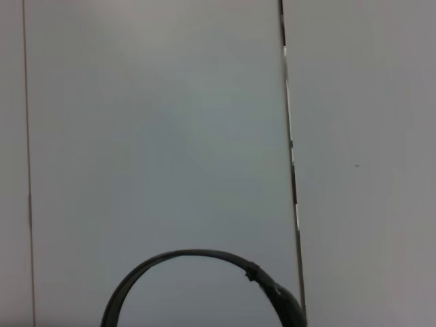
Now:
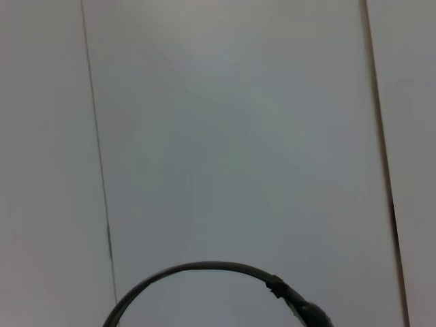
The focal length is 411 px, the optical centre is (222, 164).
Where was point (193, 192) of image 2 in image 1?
[128, 162]
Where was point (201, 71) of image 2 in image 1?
[145, 60]
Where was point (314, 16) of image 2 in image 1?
[245, 30]
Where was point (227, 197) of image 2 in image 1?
[161, 167]
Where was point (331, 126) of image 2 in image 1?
[252, 113]
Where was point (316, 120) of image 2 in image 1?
[241, 108]
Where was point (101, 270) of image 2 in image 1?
[17, 237]
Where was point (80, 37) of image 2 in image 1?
[20, 14]
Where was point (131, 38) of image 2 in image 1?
[77, 22]
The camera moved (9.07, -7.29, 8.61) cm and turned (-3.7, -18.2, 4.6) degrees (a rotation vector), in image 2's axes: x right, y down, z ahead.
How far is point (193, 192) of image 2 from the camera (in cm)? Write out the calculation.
Same point in image 1: (128, 162)
Lens distortion: small
Without the rotation = (128, 162) rotated by (3.7, 18.2, -4.6) degrees = (259, 138)
Disparity in x = 259 - 193 = 66 px
Pixels from centre = 259 - 222 = 37 px
Depth = (focal length * move right - pixels from centre * move ahead) / disparity = (411 * 9.07 - 37 * 8.61) / 66 = (3727.77 - 318.57) / 66 = 3409.2 / 66 = 51.7 cm
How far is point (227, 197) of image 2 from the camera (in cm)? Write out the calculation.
Same point in image 1: (161, 167)
Lens distortion: small
Without the rotation = (161, 167) rotated by (3.7, 18.2, -4.6) degrees = (292, 140)
Disparity in x = 292 - 227 = 65 px
Pixels from centre = 292 - 222 = 70 px
Depth = (focal length * move right - pixels from centre * move ahead) / disparity = (411 * 9.07 - 70 * 8.61) / 65 = (3727.77 - 602.7) / 65 = 3125.07 / 65 = 48.1 cm
